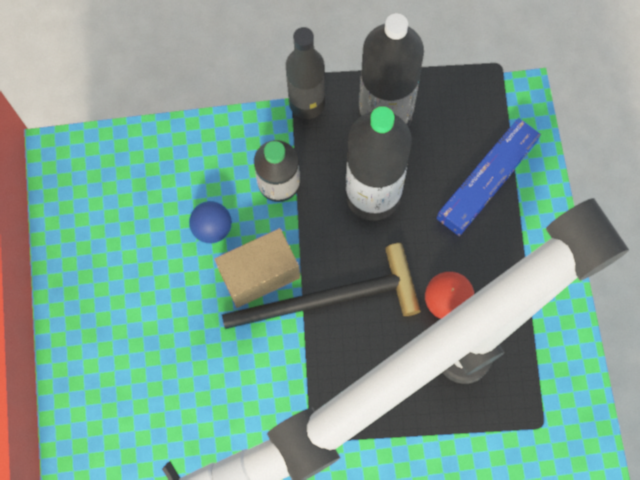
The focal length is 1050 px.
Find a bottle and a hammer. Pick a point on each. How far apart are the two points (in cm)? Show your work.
Bottle: at (277, 170), depth ≈ 156.8 cm
Hammer: at (337, 295), depth ≈ 160.2 cm
Offset in the image plane ≈ 21.0 cm
Depth offset = 160.2 − 156.8 = 3.4 cm
Straight-line distance = √(offset in the image plane² + depth offset²) = √(21.0² + 3.4²) = 21.3 cm
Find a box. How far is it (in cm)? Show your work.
Location: (488, 176)
Opposite edges: (447, 226), (530, 126)
Span in pixels = √((530 − 447)² + (226 − 126)²) = 130 px
True span ≈ 21.2 cm
Depth = focal length × true span / span in pixels = 1050 × 21.2 / 130 = 171.2 cm
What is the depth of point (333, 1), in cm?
245.3
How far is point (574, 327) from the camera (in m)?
1.611
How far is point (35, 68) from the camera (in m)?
2.411
